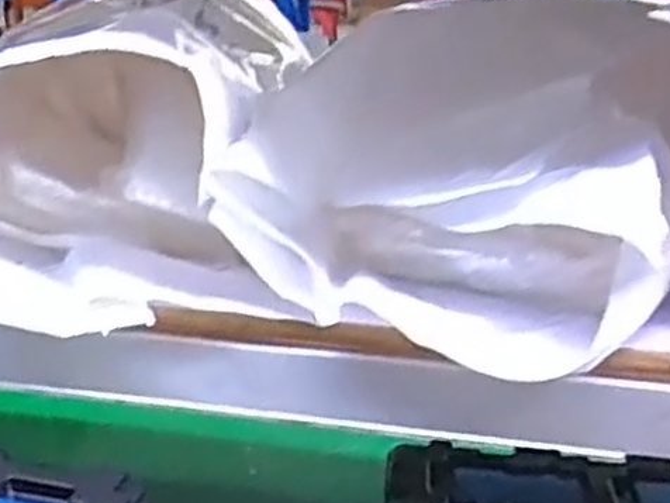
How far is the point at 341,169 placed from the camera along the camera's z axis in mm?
557

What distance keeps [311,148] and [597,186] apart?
0.16 metres

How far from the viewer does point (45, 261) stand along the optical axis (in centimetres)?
58.4

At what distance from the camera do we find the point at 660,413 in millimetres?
489

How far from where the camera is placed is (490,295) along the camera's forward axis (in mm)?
558

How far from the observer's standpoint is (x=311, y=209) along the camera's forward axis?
1.847 ft

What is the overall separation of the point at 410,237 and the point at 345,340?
93 millimetres

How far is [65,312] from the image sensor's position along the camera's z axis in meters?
0.51

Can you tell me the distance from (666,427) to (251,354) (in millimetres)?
212

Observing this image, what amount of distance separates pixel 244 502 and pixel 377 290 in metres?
0.34

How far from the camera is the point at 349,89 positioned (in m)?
0.55

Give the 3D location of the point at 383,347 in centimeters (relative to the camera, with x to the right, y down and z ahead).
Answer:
(2.4, 4.8, 49.9)

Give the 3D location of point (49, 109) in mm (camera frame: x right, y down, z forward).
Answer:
(-200, -99, 697)

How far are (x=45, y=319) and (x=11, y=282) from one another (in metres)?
0.05

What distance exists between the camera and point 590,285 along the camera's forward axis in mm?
525

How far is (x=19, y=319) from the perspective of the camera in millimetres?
505

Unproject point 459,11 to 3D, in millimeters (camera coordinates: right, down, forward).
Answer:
(66, -128, 561)
